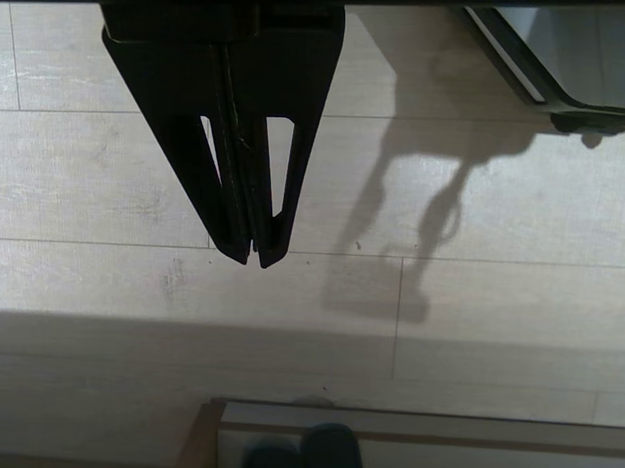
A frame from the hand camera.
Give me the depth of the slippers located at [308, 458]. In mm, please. Approximately 614 mm
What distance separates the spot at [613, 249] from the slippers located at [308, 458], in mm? Approximately 524 mm
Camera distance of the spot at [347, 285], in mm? Approximately 660 mm
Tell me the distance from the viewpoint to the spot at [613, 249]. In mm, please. Approximately 636 mm
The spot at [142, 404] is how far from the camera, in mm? Approximately 708 mm
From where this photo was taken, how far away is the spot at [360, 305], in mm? Approximately 665 mm
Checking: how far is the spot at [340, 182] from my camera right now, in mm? Approximately 630 mm
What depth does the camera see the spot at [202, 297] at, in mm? Approximately 670 mm
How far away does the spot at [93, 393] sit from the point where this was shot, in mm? Approximately 707 mm
